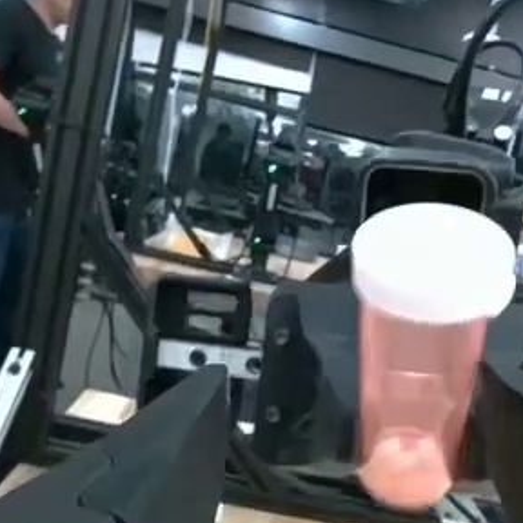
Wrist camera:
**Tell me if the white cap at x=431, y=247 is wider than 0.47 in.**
Yes.

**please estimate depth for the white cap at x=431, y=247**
About 93 mm.

